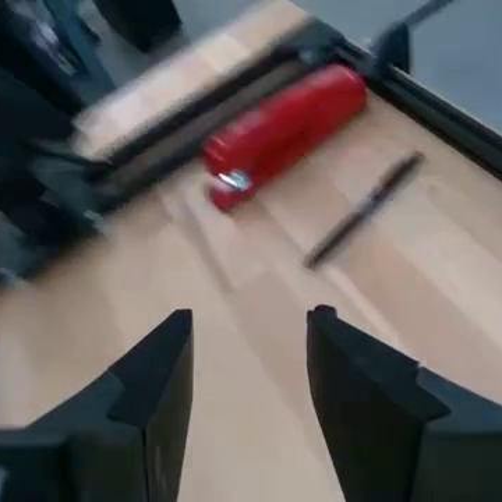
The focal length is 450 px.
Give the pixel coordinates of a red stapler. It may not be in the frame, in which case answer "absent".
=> (285, 119)
